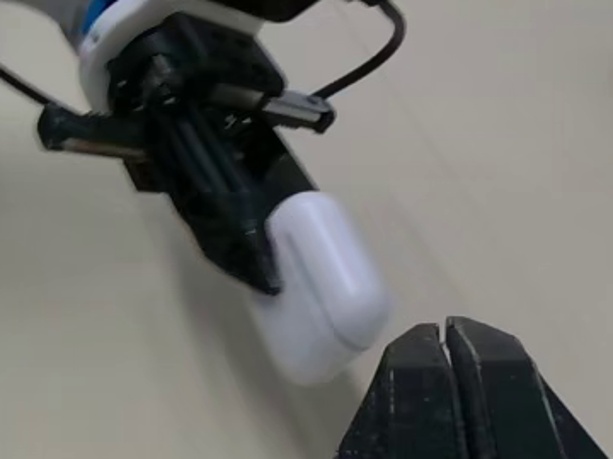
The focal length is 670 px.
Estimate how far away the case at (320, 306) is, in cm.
21.3
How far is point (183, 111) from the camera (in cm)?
23.2
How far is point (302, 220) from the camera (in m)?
0.21
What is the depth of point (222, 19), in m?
0.24
